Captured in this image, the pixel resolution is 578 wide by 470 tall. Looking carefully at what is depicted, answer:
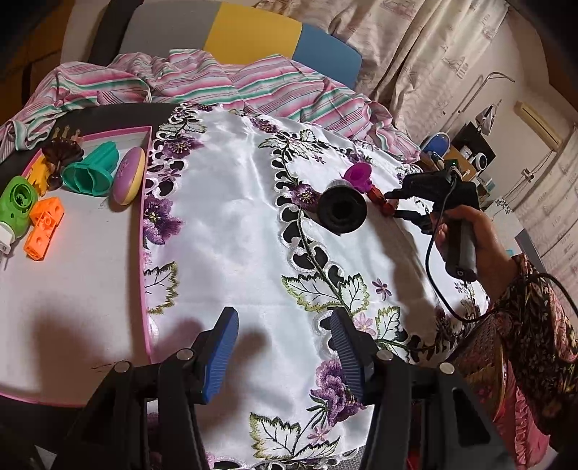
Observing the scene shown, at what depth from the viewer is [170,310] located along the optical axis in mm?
142

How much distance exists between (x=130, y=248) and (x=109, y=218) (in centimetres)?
4.7

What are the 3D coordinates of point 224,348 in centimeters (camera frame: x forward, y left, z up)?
(9.2, 2.7, -4.3)

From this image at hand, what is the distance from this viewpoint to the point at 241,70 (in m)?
0.560

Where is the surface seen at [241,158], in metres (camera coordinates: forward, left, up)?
(0.289, 0.060, 0.132)

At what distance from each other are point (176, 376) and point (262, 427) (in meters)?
0.098

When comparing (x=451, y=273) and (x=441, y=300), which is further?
(x=441, y=300)

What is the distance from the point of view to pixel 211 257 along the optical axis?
0.596ft

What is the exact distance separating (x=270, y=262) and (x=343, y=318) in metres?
0.112

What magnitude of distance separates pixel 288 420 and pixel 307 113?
2.476ft

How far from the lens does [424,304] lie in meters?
0.258

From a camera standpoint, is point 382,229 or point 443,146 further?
point 443,146

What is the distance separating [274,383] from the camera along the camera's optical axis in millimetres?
141

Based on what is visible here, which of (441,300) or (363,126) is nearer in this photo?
(441,300)

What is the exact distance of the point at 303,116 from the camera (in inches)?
24.37

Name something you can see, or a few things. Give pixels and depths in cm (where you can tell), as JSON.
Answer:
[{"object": "pink-rimmed tray", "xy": [90, 289]}, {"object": "white embroidered cloth", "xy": [235, 224], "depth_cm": 21.5}, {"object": "black cylindrical container", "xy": [341, 212], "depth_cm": 25.6}, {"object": "teal cup", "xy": [92, 174]}]

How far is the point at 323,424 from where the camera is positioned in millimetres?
137

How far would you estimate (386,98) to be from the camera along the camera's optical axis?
1.064 m
